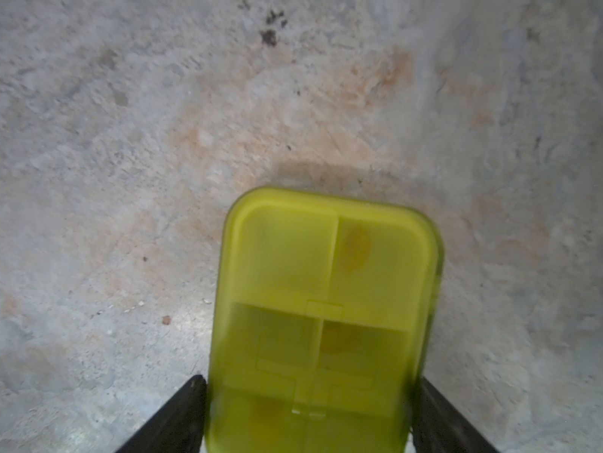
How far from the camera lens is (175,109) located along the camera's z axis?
3.94 inches

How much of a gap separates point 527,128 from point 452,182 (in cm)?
3.1

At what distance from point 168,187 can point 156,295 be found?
0.137 ft

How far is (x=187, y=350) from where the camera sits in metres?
0.106

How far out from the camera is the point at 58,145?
104 millimetres

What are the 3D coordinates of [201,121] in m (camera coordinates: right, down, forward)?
(-0.038, -0.037, 0.100)

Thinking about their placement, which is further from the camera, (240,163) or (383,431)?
(240,163)

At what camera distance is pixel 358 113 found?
96mm

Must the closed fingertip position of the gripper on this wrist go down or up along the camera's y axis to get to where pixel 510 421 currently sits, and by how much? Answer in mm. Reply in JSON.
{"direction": "down", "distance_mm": 20}

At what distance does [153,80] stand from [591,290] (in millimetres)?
183

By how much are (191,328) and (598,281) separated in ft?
0.532

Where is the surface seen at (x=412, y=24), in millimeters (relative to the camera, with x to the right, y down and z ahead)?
(40, -66, 93)

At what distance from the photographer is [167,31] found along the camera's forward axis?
3.87 inches

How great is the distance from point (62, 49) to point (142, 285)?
0.293ft

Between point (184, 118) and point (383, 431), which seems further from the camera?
point (184, 118)

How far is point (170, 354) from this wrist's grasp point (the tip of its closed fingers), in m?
0.060

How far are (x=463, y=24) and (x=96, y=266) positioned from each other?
0.165 m

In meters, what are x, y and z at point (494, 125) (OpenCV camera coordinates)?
(0.070, -0.034, 0.094)

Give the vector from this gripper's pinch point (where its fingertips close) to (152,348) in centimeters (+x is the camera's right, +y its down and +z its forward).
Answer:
(-6.6, -0.6, 1.5)

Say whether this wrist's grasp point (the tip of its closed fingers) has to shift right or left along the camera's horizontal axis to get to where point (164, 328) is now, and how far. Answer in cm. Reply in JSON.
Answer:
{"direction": "left", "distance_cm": 5.9}

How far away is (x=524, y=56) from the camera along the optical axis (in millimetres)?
92

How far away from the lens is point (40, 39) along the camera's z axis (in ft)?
0.332

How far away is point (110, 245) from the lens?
105 millimetres

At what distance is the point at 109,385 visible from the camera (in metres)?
0.109

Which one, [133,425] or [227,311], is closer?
[227,311]
